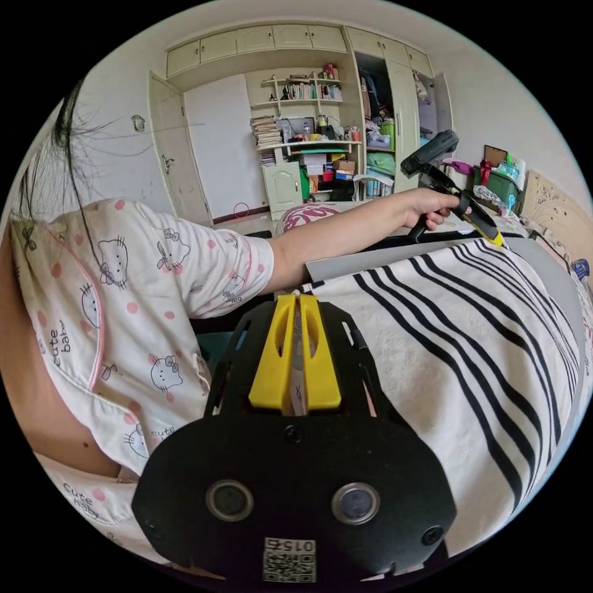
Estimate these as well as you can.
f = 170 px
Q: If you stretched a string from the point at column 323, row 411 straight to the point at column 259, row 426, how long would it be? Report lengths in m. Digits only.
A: 0.025
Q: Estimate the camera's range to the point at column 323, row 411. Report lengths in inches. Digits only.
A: 2.3
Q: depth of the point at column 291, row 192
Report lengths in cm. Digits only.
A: 230.0
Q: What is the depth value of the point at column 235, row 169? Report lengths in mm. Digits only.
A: 2346
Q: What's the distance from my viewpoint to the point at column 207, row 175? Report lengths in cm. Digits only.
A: 230.1
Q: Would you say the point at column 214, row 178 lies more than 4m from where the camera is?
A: No.
